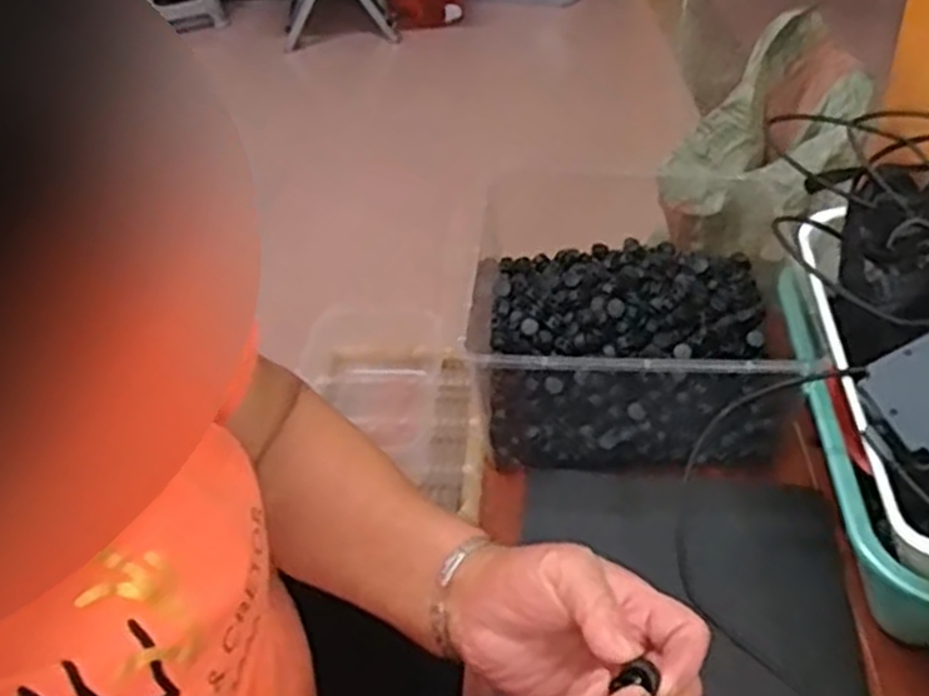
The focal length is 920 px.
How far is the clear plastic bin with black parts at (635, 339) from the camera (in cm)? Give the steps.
Edge pixels: (479, 368), (802, 368)
Actual size ≈ 29.8 cm
Size in pixels = 802 − 479 = 323 px
Depth = focal length × actual size ÷ size in pixels = 920 × 29.8 ÷ 323 = 84.9 cm
